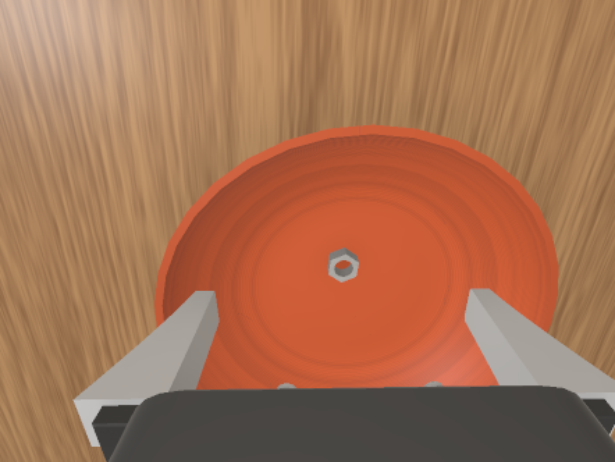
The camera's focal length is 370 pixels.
1. How much is the distance from the bowl at [401, 240] to the nut at [348, 269]? I need it in meters.
0.028 metres
2. Is it more than 0.08 metres from the camera to the bowl at [401, 240]? Reply YES or NO.
YES
3. Which one is closer to the lens, pixel [475, 163] or the nut at [348, 269], in this image?
pixel [475, 163]
4. How much distance separates the camera from pixel [319, 54]? I need it in meters.
0.141 metres
5. Which is farther from the spot the photo was taken from, pixel [362, 369] or pixel [461, 59]?
pixel [362, 369]
